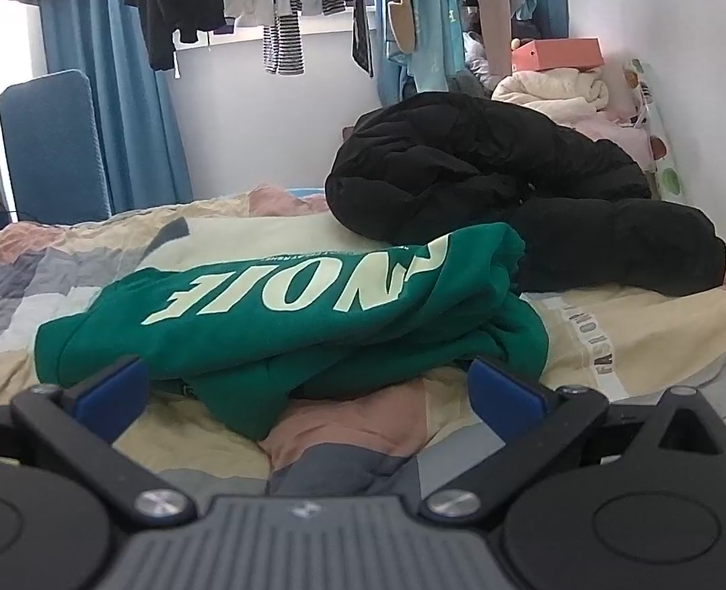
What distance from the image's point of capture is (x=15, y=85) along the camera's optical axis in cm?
129.8

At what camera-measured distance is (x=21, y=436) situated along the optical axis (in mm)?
71

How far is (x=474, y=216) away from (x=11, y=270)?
0.859 meters

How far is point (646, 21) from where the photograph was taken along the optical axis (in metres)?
1.579

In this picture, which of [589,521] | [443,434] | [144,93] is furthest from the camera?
[144,93]

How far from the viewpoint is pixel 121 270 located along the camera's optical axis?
0.789 meters

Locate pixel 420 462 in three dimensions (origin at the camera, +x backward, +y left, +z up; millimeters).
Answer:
(-364, -45, -128)

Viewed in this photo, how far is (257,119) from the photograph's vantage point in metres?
2.433

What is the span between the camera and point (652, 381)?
0.382 metres

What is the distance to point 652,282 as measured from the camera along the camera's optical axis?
517 mm

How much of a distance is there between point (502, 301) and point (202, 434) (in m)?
0.282

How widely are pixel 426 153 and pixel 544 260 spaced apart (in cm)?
21.5

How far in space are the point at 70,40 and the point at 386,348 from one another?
241.7cm

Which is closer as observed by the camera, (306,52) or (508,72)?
(508,72)

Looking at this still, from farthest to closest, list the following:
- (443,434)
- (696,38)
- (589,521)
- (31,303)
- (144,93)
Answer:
(144,93), (696,38), (31,303), (443,434), (589,521)

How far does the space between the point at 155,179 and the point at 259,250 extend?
1886mm

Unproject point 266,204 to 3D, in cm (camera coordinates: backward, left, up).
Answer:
(-94.2, 18.6, 17.4)

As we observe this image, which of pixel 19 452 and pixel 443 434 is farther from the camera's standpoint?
pixel 443 434

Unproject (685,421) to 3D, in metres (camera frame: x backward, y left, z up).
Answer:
(-0.077, -0.061, -0.025)

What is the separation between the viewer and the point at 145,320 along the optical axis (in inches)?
18.14

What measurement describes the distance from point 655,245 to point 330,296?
39.5 centimetres

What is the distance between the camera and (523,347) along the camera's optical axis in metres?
0.380

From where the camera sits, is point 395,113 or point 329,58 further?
point 329,58
